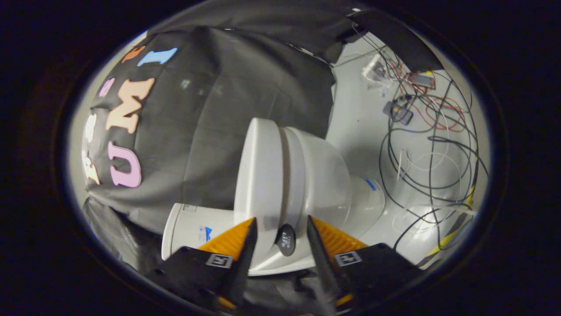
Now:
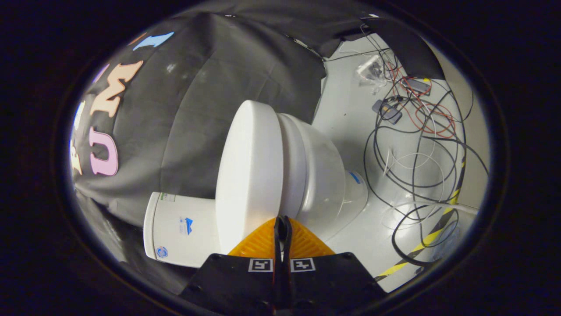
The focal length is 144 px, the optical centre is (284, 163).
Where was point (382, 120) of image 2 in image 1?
[394, 121]
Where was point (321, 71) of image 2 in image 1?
[329, 78]
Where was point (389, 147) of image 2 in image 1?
[402, 150]
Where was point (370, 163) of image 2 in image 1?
[386, 168]
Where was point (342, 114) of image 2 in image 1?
[355, 120]
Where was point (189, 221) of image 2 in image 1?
[208, 230]
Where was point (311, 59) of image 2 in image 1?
[318, 66]
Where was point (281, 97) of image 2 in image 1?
[294, 109]
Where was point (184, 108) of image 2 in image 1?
[202, 125]
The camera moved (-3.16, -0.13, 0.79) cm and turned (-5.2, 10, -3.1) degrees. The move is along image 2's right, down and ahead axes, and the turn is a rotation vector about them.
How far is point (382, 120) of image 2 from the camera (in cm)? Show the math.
Same point in image 1: (394, 121)
Lens distortion: too large to triangulate
Depth by eye ≈ 37.9 cm
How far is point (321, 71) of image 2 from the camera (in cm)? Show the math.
Same point in image 1: (329, 78)
Lens distortion: too large to triangulate
Depth by eye ≈ 70.8 cm
